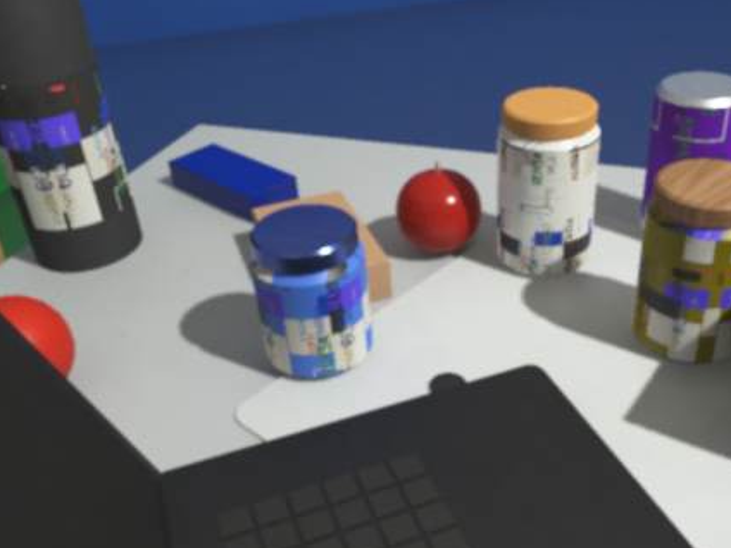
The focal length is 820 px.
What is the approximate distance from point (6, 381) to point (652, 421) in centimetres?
34.5

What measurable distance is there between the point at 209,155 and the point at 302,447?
15.85 inches

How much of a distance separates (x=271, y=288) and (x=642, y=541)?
9.88 inches

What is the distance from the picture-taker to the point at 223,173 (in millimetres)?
756

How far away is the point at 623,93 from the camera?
2676mm

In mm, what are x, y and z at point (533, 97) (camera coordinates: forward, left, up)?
(583, -120, 126)

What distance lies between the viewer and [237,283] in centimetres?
64.7

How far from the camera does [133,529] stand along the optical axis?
1.253 feet

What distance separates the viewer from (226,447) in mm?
493

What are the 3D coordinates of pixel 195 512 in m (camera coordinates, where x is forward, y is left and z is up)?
(0.432, 0.089, -0.125)

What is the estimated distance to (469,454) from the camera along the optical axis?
450 millimetres

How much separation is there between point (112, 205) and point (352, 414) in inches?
11.48

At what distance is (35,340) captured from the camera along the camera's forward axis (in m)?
0.509

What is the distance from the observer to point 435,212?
0.617 metres

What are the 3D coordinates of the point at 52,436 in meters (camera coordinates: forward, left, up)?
(0.360, 0.134, -0.070)

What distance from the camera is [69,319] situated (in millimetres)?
623
